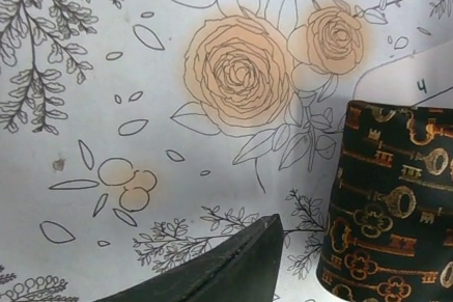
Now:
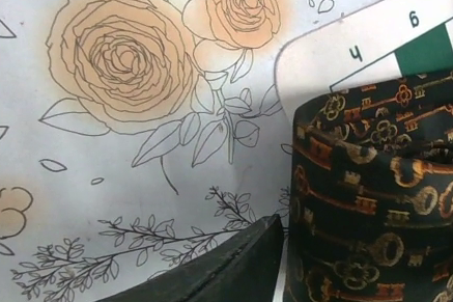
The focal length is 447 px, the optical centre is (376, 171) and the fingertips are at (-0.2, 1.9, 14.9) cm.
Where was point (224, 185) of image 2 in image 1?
[302, 189]
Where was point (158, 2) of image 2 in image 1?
[270, 29]
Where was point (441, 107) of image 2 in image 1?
out of view
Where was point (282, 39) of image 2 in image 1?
[362, 69]
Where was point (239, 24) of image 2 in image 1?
[330, 53]
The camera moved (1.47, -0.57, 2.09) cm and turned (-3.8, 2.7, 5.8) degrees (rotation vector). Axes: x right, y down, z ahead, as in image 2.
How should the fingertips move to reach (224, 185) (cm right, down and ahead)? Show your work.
Same point in image 1: (302, 189)
Lens distortion: small
Corrected for the turn = (302, 189) rotated by (3.8, -2.7, -5.8) degrees = (281, 168)
Shift in x = 281 - 224 = 57 px
Pixels from centre = 281 - 376 = -95 px
Depth = (focal length * move right - pixels from centre * move ahead) / shift = (447 * 1.47 - (-95) * 2.09) / 57 = (657.09 - (-198.55)) / 57 = 855.64 / 57 = 15.0 cm
Right of the camera = (x - centre x) * depth / focal length = (224 - 376) * 15.0 / 447 = -5.1 cm
Down from the camera = (y - centre y) * depth / focal length = (185 - 171) * 15.0 / 447 = 0.5 cm
From the fingertips = (right, down, depth) - fingertips = (-5.1, 0.5, 15.0) - (-0.2, 1.9, 14.9) = (-4.9, -1.4, 0.1) cm
Between the fingers? maybe
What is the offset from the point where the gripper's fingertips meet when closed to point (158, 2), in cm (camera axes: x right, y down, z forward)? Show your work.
Same point in image 1: (270, 29)
Lens distortion: small
Corrected for the turn = (270, 29) rotated by (3.8, -2.7, -5.8) degrees = (229, 7)
Shift in x = 229 - 158 = 71 px
Pixels from centre = 229 - 376 = -147 px
Depth = (focal length * move right - pixels from centre * move ahead) / shift = (447 * 1.47 - (-147) * 2.09) / 71 = (657.09 - (-307.23)) / 71 = 964.32 / 71 = 13.6 cm
Right of the camera = (x - centre x) * depth / focal length = (158 - 376) * 13.6 / 447 = -6.6 cm
Down from the camera = (y - centre y) * depth / focal length = (2 - 171) * 13.6 / 447 = -5.1 cm
From the fingertips = (right, down, depth) - fingertips = (-6.6, -5.1, 13.6) - (-0.2, 1.9, 14.9) = (-6.4, -7.0, -1.3) cm
Between the fingers? no
